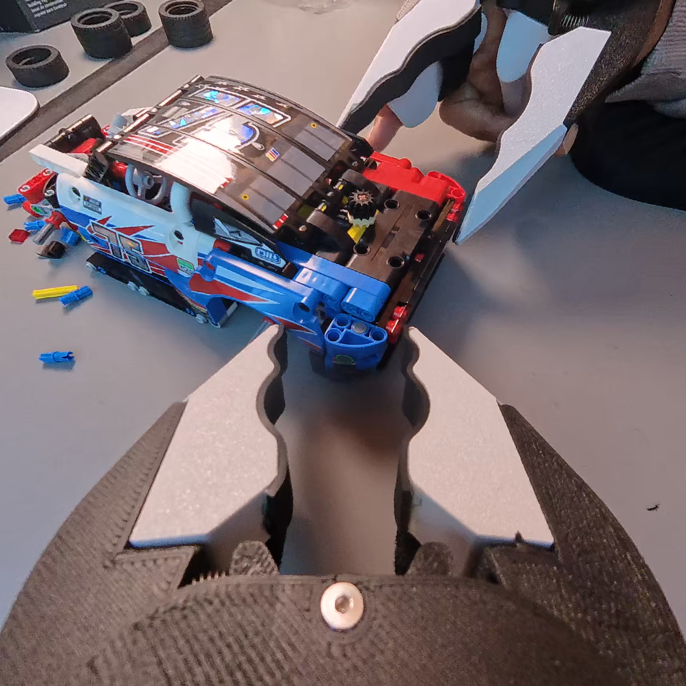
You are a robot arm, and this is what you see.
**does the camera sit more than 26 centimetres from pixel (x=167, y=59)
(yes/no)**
Yes.

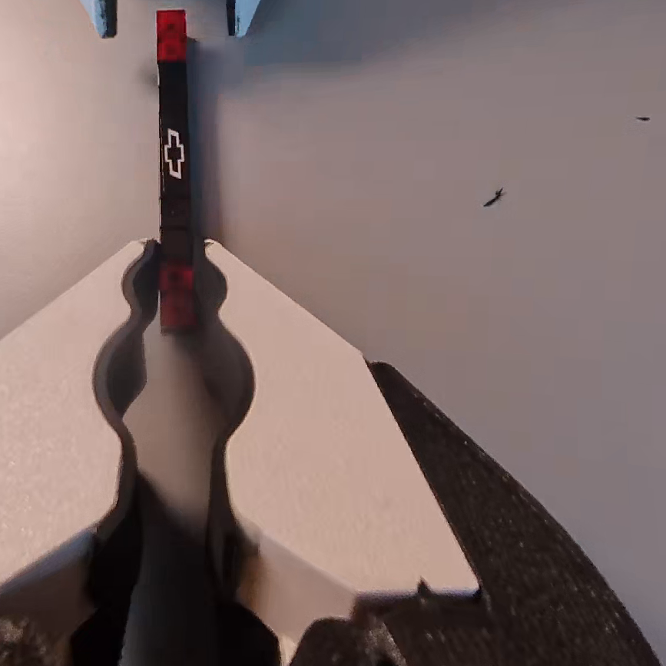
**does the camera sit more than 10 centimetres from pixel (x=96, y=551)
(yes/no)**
No.

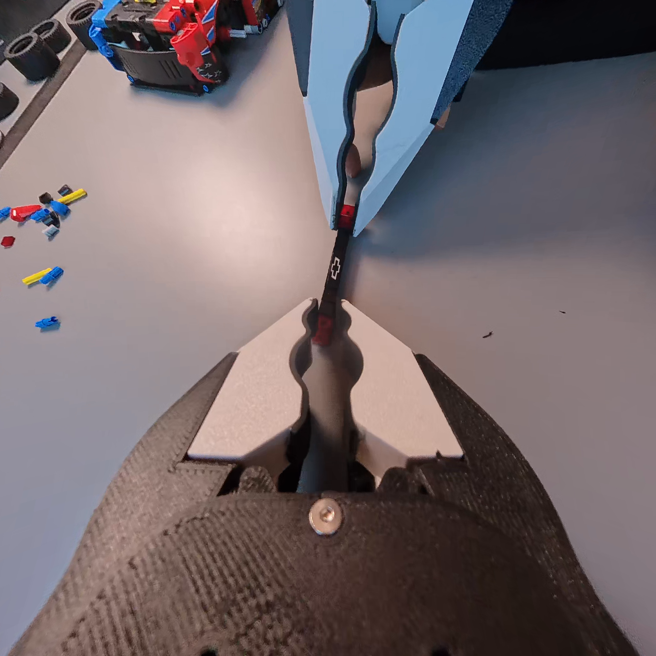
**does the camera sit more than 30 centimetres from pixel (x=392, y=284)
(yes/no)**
No.

